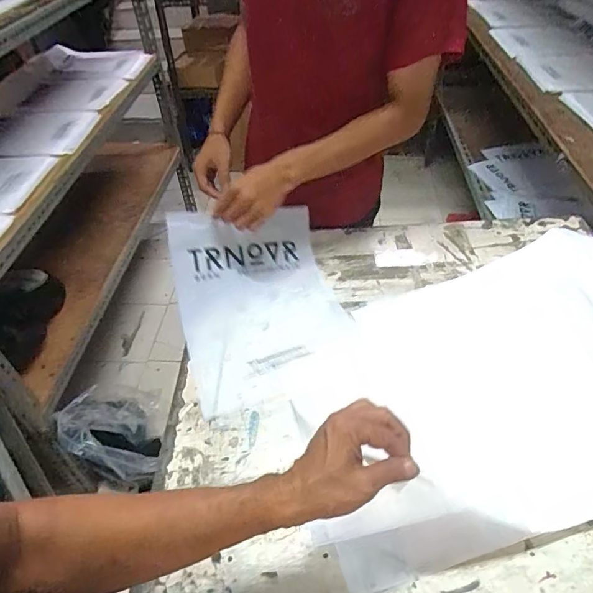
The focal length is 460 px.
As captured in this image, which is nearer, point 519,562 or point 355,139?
point 519,562

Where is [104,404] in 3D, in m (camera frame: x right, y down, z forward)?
(-0.569, 0.321, 1.369)

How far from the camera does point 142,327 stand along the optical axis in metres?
1.785

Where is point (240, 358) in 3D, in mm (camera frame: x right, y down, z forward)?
(-84, 93, 691)

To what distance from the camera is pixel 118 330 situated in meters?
1.796

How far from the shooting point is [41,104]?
1397 millimetres

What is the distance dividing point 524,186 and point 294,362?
122.9 cm

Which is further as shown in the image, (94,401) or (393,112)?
(94,401)

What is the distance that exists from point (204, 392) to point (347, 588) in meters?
0.304

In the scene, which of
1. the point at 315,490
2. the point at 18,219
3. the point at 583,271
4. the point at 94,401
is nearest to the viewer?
the point at 315,490

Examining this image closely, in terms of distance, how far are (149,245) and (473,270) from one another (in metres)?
1.651

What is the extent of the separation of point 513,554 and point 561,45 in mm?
1387

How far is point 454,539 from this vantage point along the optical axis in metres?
0.495

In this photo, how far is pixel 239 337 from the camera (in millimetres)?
713

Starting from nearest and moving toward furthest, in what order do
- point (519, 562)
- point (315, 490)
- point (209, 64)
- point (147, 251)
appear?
point (315, 490) → point (519, 562) → point (147, 251) → point (209, 64)

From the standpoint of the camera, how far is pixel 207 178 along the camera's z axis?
0.875m

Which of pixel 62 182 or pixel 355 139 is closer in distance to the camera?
pixel 355 139

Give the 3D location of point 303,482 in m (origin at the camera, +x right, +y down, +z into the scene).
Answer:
(0.006, 0.156, 0.390)

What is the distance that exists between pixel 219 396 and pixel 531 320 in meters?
0.462

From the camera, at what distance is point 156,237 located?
2.228 m

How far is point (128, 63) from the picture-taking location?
164.3 centimetres

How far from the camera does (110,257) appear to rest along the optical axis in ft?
5.101

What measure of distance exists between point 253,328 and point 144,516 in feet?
1.234
